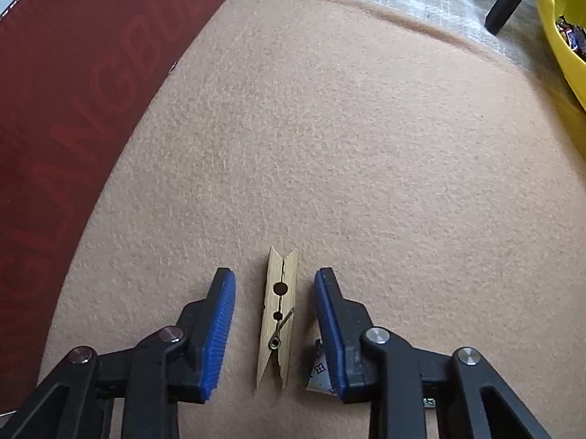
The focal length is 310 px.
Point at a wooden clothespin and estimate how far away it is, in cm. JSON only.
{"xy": [281, 270], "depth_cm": 12.0}
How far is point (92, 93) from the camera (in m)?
0.12
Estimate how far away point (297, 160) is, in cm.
14.6
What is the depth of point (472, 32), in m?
0.17
